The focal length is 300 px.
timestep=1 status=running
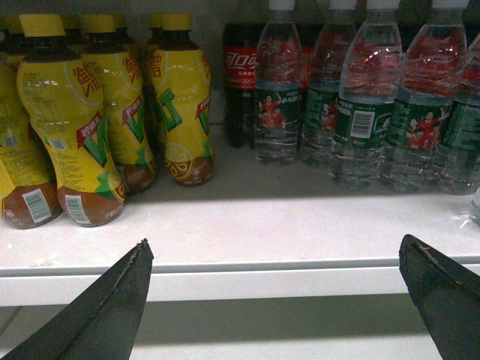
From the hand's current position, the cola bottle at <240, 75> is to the left.
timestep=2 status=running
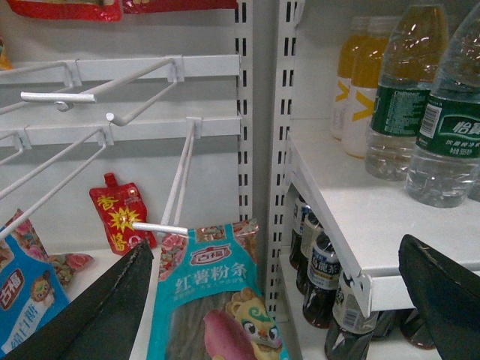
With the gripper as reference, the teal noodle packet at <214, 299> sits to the left.
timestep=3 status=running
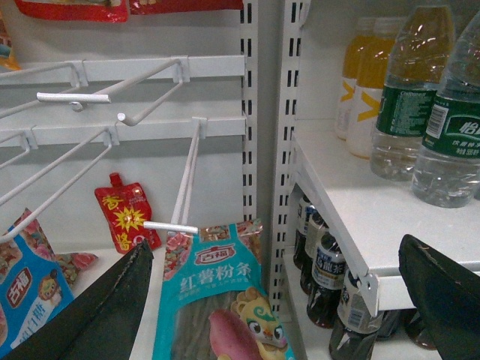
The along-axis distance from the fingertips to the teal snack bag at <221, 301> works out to 0.233 m.
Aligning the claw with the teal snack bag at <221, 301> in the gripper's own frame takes 0.048 m left and 0.313 m down.
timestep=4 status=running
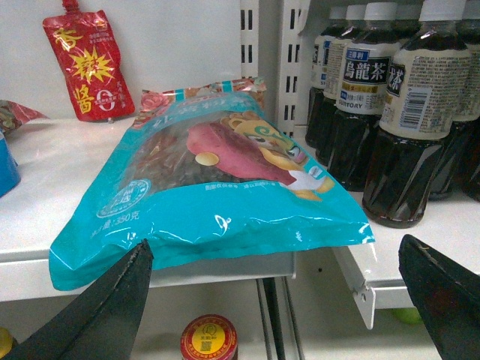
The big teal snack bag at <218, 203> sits 0.107 m from the gripper's fingertips.
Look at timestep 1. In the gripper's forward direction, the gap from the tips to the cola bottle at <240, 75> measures 0.397 m.
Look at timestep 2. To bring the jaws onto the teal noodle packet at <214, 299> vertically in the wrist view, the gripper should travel 0.312 m down.
